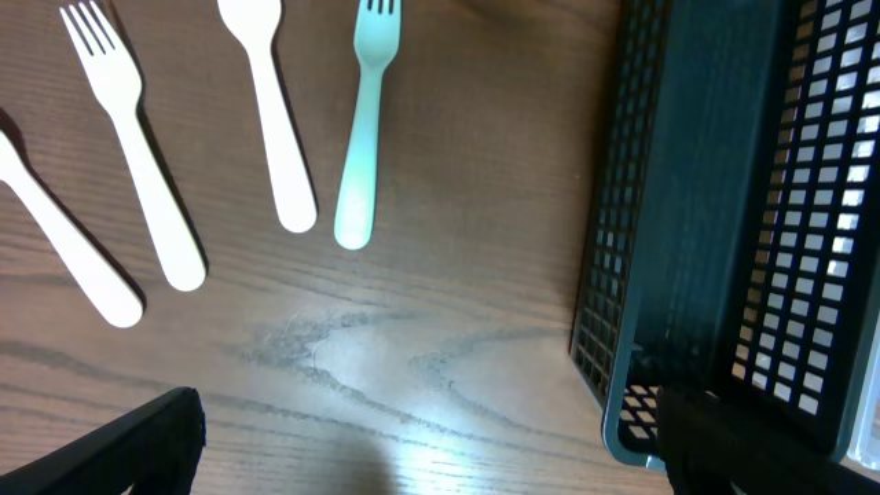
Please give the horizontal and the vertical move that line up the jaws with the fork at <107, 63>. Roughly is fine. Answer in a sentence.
Lining up the fingers on the fork at <107, 63> means moving them 186 mm to the left and 56 mm up.

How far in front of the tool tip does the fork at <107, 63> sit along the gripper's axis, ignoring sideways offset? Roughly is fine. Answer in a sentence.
Along where the gripper points, the separation between its tips and the fork at <107, 63> is 193 mm.

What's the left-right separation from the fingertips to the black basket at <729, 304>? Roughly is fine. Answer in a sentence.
The arm's lateral step to align the jaws with the black basket is 189 mm to the right.

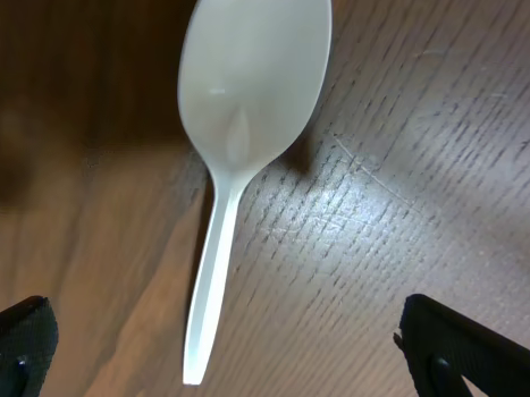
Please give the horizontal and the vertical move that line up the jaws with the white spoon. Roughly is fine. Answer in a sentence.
Lining up the fingers on the white spoon means moving them 9 mm to the right and 69 mm up.

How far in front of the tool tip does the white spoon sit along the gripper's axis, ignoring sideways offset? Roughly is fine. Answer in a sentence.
Along where the gripper points, the separation between its tips and the white spoon is 29 mm.

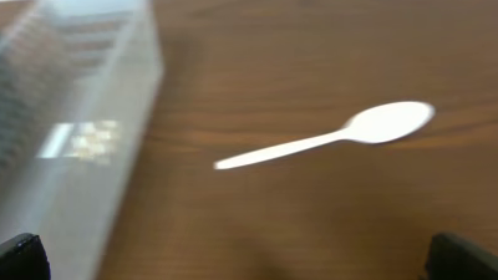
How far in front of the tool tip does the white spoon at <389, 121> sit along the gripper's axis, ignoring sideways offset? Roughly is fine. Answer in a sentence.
Along where the gripper points, the separation between its tips and the white spoon at <389, 121> is 229 mm.

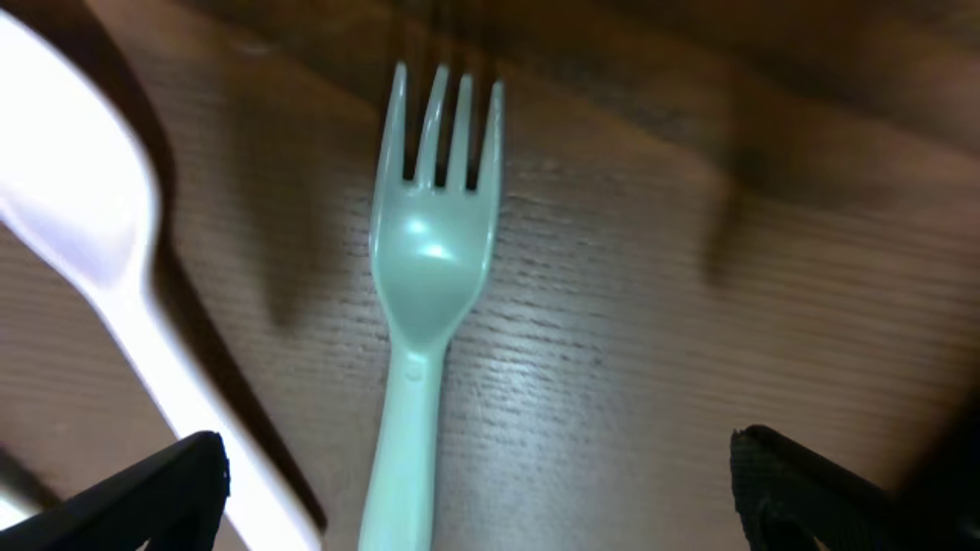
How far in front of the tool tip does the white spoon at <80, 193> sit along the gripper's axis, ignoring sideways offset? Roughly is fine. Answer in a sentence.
Along where the gripper points, the separation between its tips and the white spoon at <80, 193> is 25 mm.

